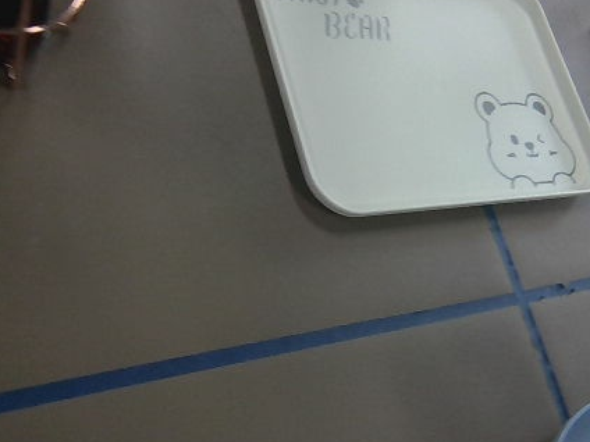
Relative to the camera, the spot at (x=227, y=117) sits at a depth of 0.43 m.
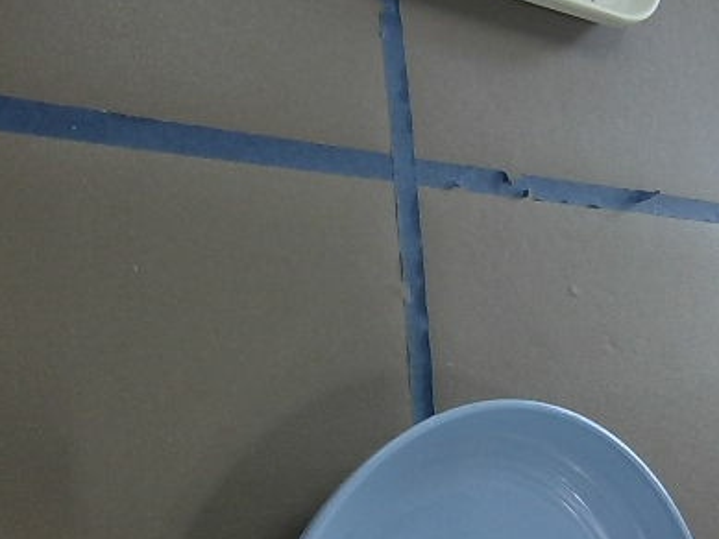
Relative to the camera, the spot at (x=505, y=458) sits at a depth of 0.29 m.
